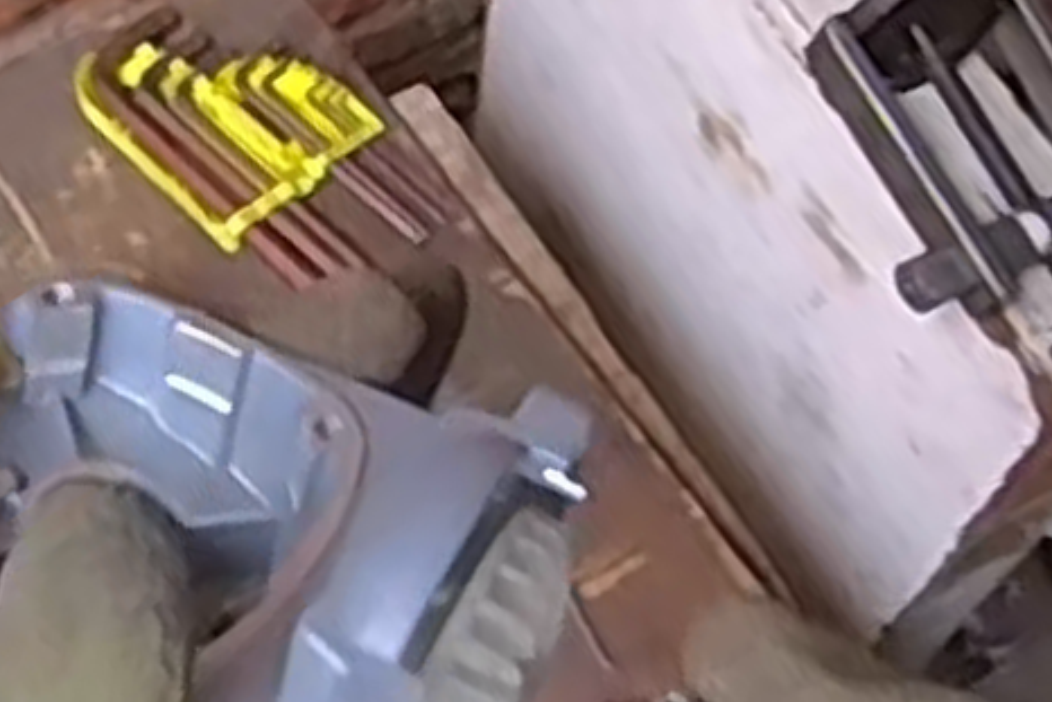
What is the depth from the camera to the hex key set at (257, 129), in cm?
75.2
